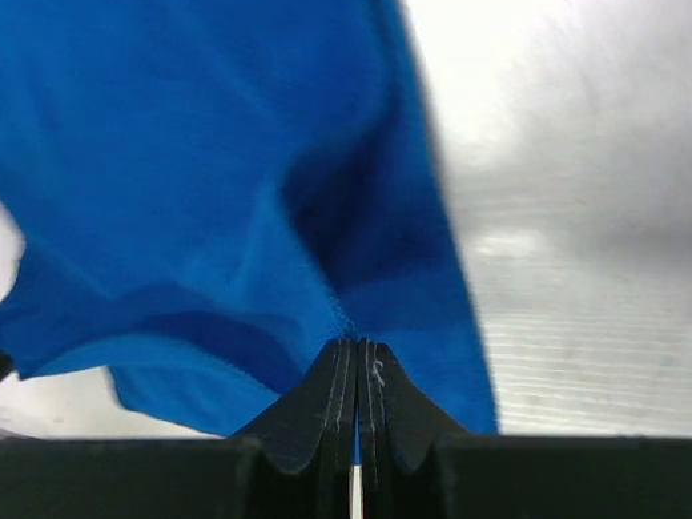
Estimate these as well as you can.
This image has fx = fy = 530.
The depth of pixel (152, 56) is 214 millimetres.
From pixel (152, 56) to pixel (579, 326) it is 193 millimetres.
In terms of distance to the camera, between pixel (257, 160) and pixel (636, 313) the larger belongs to pixel (257, 160).
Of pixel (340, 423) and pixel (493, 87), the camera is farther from pixel (493, 87).
